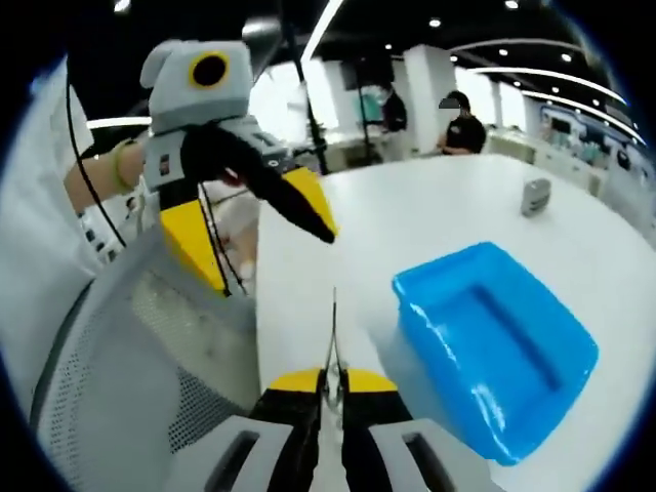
Measured from the camera, is the tweezers located at (333, 329) farther than the surface at (373, 360)?
[A] No
[B] Yes
Answer: [B]
Estimate how far the surface at (435, 355) lies from the tweezers located at (333, 329) in the physical scene.
[A] 199mm
[B] 51mm
[C] 100mm
[D] 395mm
Answer: [C]
In this picture, how far from the camera is the surface at (277, 328)?
[A] 218mm
[B] 369mm
Answer: [A]
Tell me whether the surface at (171, 270) is closer to the camera than the surface at (295, 381).
[A] No
[B] Yes
Answer: [A]
Tell me the distance from the camera to the surface at (452, 238).
[A] 472mm
[B] 286mm
Answer: [B]
For this image, determine the depth of the surface at (325, 220).
[A] 115mm
[B] 60mm
[C] 221mm
[D] 426mm
Answer: [A]
